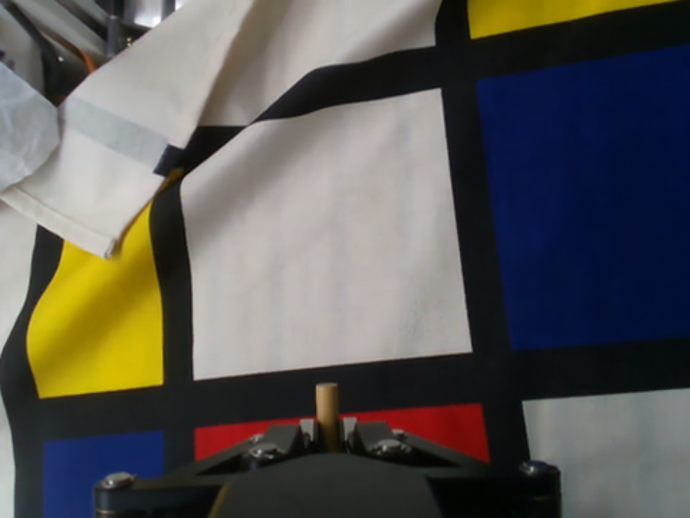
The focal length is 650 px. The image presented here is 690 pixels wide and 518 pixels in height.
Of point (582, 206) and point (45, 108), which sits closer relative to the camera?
point (582, 206)

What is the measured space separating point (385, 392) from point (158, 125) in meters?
0.21

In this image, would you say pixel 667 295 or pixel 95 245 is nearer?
pixel 667 295

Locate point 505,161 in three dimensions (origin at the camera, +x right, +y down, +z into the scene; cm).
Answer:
(9.1, -5.5, 36.9)

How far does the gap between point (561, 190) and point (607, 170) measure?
0.086 feet

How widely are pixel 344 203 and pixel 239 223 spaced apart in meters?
0.07

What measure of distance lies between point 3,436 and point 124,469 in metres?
0.08

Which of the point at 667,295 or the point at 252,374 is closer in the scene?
the point at 667,295

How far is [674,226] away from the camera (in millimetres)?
344

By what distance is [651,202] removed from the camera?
348 mm

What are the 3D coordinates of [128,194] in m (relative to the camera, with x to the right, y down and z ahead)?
(-0.131, -0.039, 0.392)

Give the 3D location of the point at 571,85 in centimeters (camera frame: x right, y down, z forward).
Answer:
(12.8, -9.8, 36.8)

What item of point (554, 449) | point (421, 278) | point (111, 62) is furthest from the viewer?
point (111, 62)

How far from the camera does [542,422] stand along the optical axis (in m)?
0.34

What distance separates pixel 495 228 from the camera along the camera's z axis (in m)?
0.36

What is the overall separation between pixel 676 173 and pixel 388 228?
156mm

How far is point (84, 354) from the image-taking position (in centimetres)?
39.7

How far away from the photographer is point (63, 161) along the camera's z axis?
0.41 meters

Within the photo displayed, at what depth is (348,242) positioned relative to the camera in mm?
380

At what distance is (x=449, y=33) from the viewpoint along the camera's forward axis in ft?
1.27

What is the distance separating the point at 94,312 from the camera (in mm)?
394

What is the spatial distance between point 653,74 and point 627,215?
8.1 centimetres

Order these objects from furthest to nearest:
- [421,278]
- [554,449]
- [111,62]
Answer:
[111,62] > [421,278] > [554,449]
